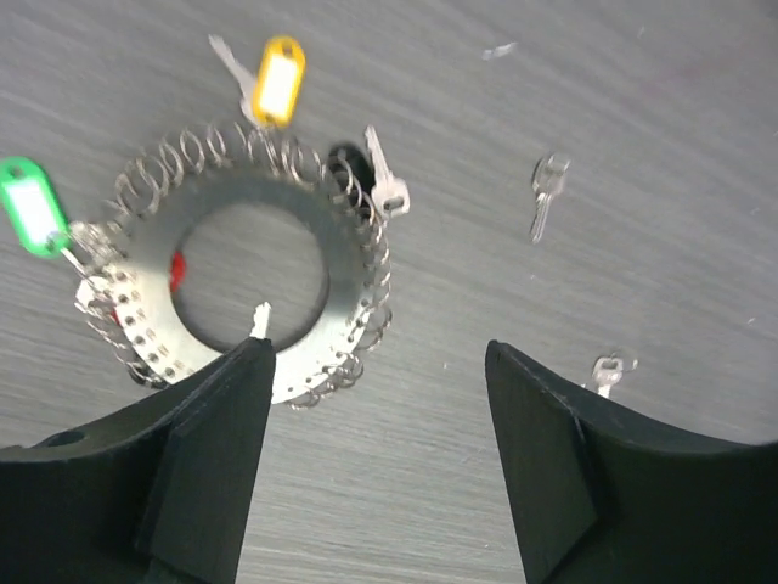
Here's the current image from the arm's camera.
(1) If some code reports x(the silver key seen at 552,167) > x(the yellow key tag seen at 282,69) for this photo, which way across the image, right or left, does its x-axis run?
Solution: right
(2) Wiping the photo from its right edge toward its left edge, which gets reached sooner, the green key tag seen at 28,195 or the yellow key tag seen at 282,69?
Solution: the yellow key tag
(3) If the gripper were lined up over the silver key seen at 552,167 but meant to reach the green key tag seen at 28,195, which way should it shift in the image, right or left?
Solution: left
